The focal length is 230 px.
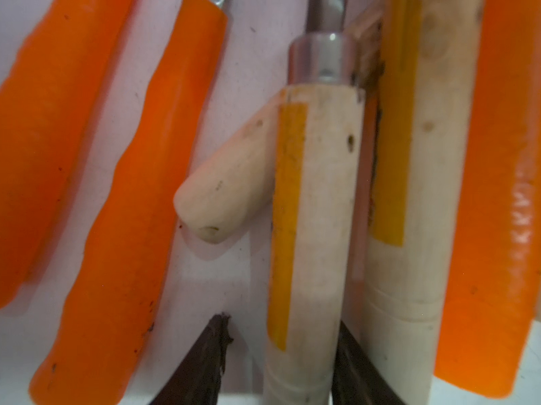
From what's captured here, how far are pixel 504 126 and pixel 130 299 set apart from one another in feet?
0.414

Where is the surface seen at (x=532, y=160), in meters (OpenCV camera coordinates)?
(0.070, -0.011, 0.060)

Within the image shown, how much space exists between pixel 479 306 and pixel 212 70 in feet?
0.373

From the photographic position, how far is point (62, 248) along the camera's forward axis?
0.090m

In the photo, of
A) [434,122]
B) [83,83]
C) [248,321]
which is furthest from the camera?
[248,321]

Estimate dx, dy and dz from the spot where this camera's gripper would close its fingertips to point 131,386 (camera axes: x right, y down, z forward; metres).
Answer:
(-0.061, 0.026, 0.004)

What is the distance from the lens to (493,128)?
0.062m

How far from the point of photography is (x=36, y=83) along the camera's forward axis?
7.2 cm

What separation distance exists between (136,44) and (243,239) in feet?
0.260

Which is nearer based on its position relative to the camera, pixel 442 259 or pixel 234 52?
pixel 442 259

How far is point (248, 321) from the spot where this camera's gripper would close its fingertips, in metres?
0.011

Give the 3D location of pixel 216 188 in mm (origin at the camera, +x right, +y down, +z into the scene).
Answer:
(-16, -4, 69)

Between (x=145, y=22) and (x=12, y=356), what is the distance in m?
0.137

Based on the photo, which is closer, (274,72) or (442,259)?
(442,259)

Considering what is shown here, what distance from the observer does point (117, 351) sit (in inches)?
3.27

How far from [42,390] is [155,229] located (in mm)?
65

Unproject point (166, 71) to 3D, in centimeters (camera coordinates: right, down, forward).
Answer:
(-3.5, -4.1, 7.5)

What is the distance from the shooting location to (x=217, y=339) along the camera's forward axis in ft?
0.270

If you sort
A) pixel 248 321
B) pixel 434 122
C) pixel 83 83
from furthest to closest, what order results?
pixel 248 321, pixel 83 83, pixel 434 122

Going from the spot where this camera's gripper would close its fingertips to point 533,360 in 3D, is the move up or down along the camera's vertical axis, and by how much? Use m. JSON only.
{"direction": "down", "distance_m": 0.019}

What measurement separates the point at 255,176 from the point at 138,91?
57 millimetres

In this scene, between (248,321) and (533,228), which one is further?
(248,321)

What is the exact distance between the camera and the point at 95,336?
0.080 m

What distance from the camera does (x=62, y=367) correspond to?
0.262ft

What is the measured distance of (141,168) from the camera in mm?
76

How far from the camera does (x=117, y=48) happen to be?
0.083 metres

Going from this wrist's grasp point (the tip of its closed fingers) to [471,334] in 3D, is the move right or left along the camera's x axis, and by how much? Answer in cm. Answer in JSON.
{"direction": "right", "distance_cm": 6.3}
